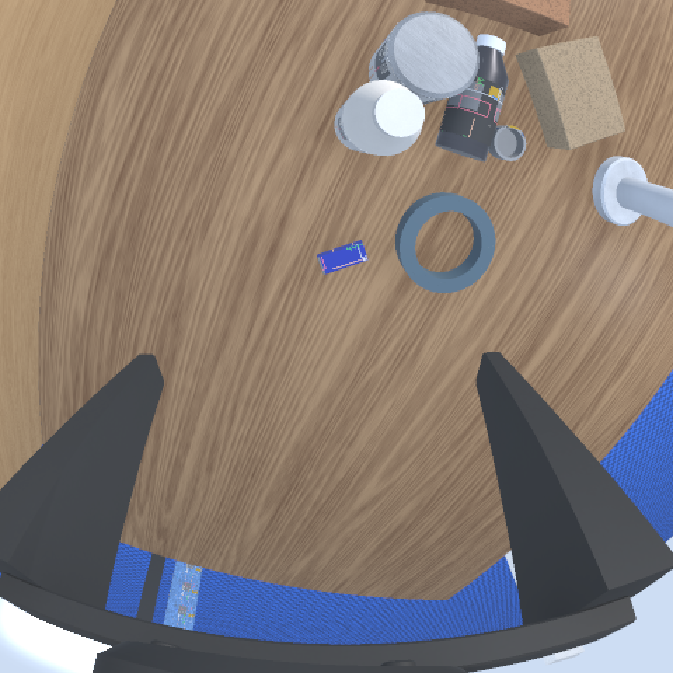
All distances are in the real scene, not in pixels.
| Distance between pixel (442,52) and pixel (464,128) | 9 cm |
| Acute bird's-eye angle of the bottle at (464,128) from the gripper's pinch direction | 75 degrees |
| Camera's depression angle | 62 degrees |
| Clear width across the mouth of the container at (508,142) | 3 cm |
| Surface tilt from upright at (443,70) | 90 degrees |
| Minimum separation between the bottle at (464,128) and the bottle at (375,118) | 4 cm |
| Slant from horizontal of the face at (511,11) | 89 degrees |
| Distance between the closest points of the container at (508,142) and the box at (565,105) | 4 cm |
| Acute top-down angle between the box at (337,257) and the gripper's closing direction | 17 degrees |
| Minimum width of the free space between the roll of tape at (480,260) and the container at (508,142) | 6 cm |
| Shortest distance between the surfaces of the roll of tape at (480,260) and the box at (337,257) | 3 cm |
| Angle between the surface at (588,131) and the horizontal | 0 degrees |
